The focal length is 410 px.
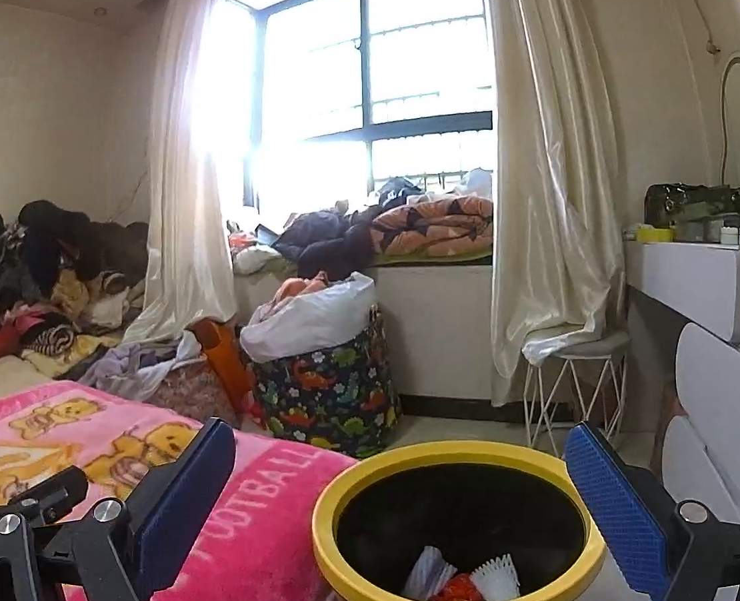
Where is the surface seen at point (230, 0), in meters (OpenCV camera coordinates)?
(-1.111, -2.275, 2.356)

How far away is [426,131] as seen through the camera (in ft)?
7.369

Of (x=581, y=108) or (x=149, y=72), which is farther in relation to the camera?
(x=149, y=72)

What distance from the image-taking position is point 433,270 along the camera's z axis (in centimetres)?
160.4

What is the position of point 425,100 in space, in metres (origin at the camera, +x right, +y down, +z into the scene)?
(0.314, -1.215, 2.252)

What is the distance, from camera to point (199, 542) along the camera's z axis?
1.064 ft

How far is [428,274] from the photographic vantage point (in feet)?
5.296

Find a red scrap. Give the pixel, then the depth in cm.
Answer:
(457, 591), 40.2 cm

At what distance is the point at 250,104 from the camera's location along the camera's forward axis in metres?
2.724

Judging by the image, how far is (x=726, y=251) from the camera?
1.423 feet

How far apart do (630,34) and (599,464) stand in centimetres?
181.2

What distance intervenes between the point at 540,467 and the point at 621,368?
97.6 centimetres

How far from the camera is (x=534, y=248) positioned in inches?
52.52

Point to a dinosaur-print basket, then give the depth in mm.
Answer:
[331, 388], 1340 mm

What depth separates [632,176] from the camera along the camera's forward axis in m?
1.244

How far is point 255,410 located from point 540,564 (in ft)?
5.363

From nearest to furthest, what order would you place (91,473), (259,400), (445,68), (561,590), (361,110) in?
(561,590)
(91,473)
(259,400)
(445,68)
(361,110)

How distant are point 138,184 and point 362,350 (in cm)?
190.9
